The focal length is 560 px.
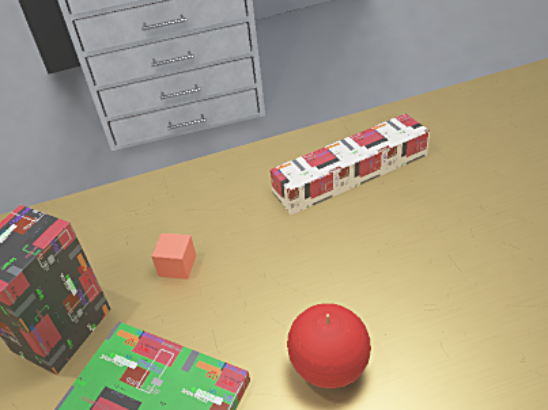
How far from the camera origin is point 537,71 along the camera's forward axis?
2.569 ft

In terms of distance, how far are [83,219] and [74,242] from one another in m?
0.18

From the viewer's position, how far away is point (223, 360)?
1.622 ft

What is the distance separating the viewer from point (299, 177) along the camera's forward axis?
0.61 meters

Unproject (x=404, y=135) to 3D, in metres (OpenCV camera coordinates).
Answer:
(0.148, -0.080, 0.646)

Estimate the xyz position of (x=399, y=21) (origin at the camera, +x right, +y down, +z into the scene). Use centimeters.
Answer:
(49.9, -74.2, 227.1)

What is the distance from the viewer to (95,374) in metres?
0.47

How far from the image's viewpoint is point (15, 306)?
42.6 cm

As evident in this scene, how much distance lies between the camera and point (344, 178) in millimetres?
626

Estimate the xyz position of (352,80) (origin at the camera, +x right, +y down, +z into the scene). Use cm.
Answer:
(27.4, -43.9, 198.0)

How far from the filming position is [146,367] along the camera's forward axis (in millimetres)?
477

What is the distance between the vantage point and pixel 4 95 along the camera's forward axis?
7.002 feet

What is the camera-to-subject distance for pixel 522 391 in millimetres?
457
